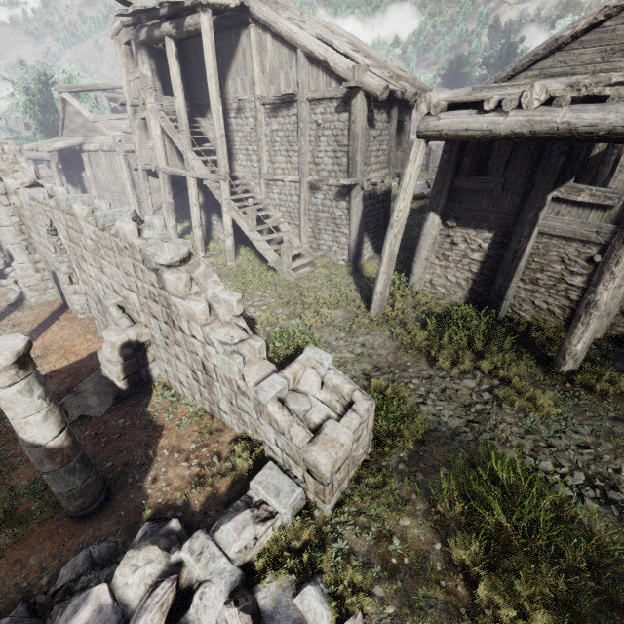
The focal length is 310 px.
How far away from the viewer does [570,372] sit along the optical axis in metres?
6.43

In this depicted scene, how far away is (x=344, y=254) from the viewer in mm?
13328

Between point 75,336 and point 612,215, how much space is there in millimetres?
15232

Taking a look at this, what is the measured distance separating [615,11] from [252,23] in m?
11.3

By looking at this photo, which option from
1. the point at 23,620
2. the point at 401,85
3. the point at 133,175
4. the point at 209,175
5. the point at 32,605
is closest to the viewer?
the point at 23,620

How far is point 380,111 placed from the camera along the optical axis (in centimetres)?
1179

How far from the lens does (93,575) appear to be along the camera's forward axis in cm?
418

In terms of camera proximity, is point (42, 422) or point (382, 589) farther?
point (42, 422)

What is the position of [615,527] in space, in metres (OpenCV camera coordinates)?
(3.74, 2.66, 3.85)

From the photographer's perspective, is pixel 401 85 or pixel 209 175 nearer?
pixel 401 85

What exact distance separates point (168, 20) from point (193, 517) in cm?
1594

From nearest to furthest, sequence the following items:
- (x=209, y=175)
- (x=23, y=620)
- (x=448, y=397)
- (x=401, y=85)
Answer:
1. (x=23, y=620)
2. (x=448, y=397)
3. (x=401, y=85)
4. (x=209, y=175)

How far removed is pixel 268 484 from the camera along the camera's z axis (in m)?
4.56

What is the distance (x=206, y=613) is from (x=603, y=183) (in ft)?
63.6

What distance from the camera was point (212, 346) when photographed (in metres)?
5.54

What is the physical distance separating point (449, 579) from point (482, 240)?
26.9 feet

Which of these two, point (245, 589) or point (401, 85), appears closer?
point (245, 589)

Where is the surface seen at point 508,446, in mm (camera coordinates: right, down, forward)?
(3244, 2214, 5152)

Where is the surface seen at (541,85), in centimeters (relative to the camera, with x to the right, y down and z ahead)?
(422, -417, 574)

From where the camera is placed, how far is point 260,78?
12.6 meters

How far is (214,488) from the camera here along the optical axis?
5188 millimetres

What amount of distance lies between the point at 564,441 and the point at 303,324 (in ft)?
21.7

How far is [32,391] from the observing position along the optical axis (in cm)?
396
